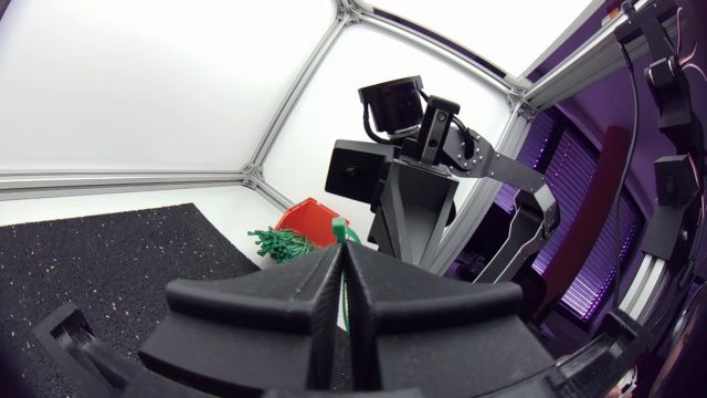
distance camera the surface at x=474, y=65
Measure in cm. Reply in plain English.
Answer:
The camera is separated from the surface at x=474, y=65 by 69.4 centimetres.
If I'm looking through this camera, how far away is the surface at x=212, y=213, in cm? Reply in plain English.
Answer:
The surface at x=212, y=213 is at a depth of 58.3 centimetres.
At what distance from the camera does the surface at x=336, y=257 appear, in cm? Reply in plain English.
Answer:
The surface at x=336, y=257 has a depth from the camera of 8.5 centimetres.
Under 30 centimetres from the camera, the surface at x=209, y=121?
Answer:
no
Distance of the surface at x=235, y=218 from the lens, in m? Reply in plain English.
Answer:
The distance between the lens and the surface at x=235, y=218 is 0.637 metres.
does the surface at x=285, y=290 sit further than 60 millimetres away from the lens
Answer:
no
